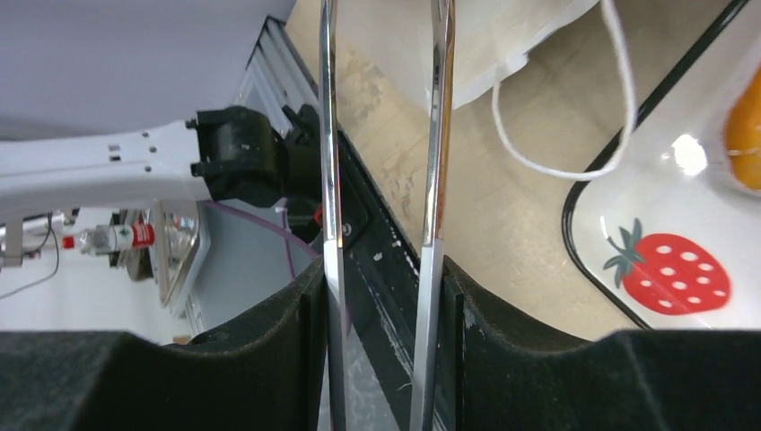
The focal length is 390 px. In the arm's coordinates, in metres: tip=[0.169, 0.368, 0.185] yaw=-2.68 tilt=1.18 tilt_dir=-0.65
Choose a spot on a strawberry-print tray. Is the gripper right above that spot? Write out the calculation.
Strawberry-print tray: pixel (661, 226)
Going straight down, the gripper lands at: (572, 256)
Offset right in the picture ≈ 0.054 m
Offset up in the picture ≈ 0.018 m
Picture right, in the arm's axes = (cos(yaw), sin(yaw)) = (cos(-2.68), sin(-2.68)) = (-0.895, -0.445)
Picture up, in the arm's axes = (-sin(yaw), cos(yaw)) = (0.445, -0.895)
Move = offset right · picture right + offset up · picture up = 0.054 · (-0.895, -0.445) + 0.018 · (0.445, -0.895) = (-0.040, -0.040) m
New position = tip + move = (0.169, 0.368) + (-0.040, -0.040) = (0.129, 0.328) m
Distance to move = √((-0.040)² + (-0.040)²) = 0.057 m
Lined up (within 0.02 m)? 0.057 ≥ 0.02, so no
